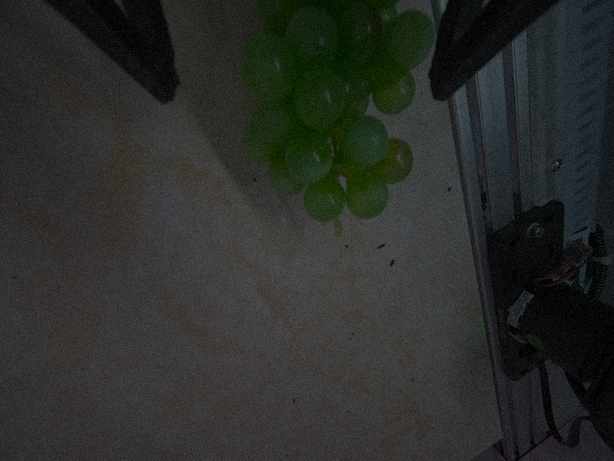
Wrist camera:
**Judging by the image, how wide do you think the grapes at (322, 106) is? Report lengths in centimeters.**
1.8

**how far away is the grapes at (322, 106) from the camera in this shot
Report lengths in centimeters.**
8.9

